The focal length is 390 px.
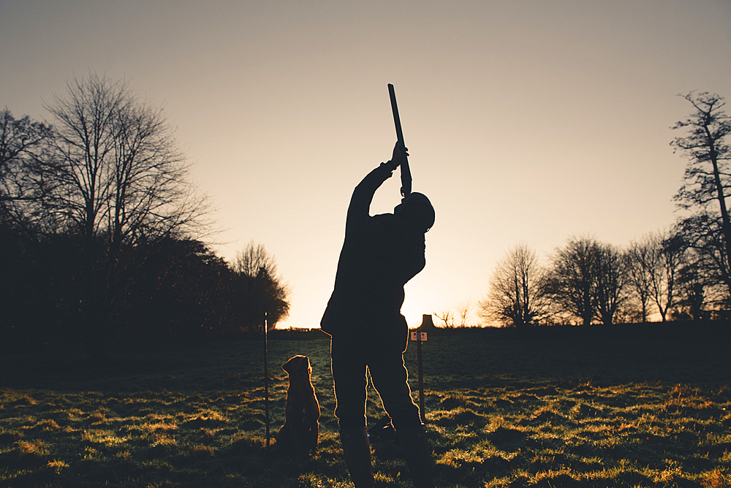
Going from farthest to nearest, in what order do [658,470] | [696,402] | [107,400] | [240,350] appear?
[240,350]
[107,400]
[696,402]
[658,470]

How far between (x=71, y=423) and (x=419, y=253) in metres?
7.98

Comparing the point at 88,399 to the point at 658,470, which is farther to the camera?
the point at 88,399

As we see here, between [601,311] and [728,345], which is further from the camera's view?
[601,311]

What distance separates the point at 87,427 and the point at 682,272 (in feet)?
89.4

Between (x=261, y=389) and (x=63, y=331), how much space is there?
9792 mm

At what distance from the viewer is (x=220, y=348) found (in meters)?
28.9

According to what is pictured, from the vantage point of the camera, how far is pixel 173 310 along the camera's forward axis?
55.6 ft

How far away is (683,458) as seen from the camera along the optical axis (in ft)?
13.5

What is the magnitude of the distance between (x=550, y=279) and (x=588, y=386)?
30632 millimetres

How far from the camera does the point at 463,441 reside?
5234mm

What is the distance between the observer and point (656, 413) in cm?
658

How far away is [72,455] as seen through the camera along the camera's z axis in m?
4.80

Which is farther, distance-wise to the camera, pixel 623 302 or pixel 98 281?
pixel 623 302

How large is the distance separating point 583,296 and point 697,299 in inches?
646

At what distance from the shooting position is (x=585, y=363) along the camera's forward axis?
19875mm

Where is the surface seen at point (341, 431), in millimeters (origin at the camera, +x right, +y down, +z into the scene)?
(-120, 945, 1961)

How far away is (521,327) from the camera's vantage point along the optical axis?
36.4m

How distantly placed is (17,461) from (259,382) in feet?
28.9

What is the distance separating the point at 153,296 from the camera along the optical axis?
16641 mm

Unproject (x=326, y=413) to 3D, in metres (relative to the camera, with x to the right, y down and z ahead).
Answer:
(-0.77, 3.35, 7.71)

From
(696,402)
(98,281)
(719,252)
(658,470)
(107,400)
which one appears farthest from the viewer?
(719,252)

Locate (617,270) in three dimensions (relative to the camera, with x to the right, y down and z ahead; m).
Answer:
(25.54, 2.71, 39.47)
